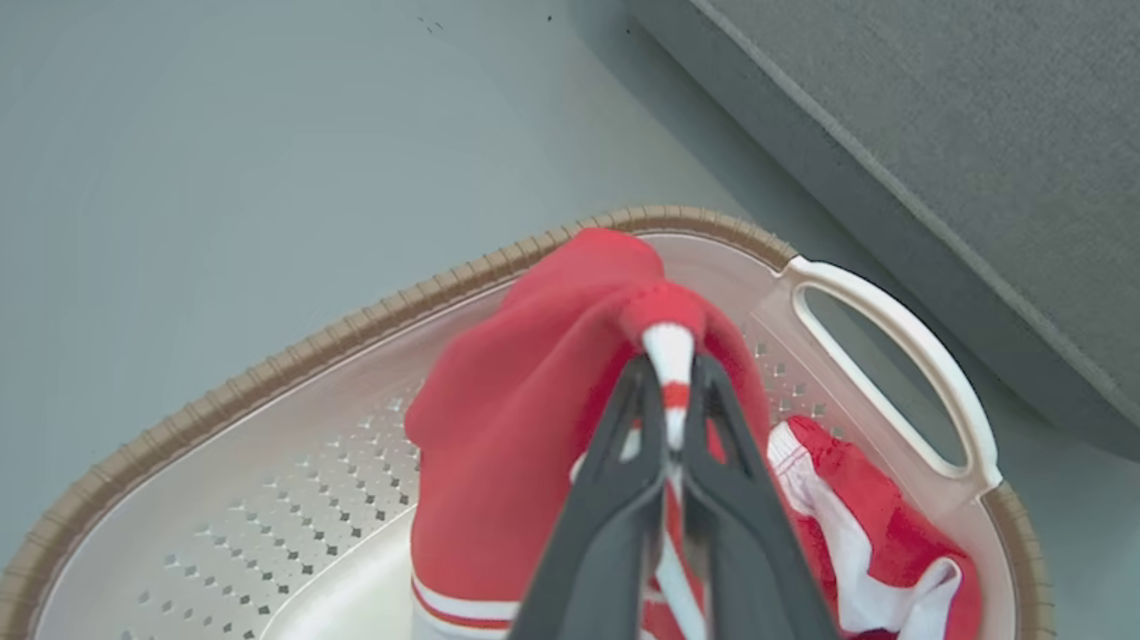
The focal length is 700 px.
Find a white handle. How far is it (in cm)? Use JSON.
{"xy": [805, 276], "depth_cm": 27.6}
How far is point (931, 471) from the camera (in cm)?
27.1
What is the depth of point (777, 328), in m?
0.301
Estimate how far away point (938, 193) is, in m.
0.353
